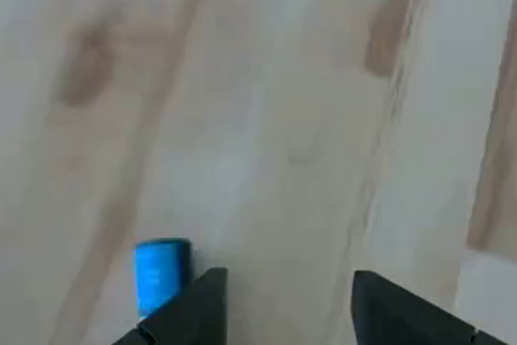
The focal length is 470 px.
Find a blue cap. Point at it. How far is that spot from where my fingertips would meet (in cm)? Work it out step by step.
Where the fingertips would meet: at (299, 295), depth: about 11.0 cm
Blue cap: at (162, 274), depth: about 14.9 cm
Forward = object depth - fingertip depth = 14.9 - 11.0 = 3.9 cm
Right of the fingertips: about -3.9 cm
Down from the fingertips: about 0.0 cm
Straight-line distance = sqrt(forward^2 + right^2 + down^2) = sqrt(3.9^2 + (-3.9)^2 + 0.0^2) = 5.5 cm
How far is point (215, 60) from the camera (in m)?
0.184
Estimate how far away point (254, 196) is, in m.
0.175
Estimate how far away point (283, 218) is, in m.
0.175
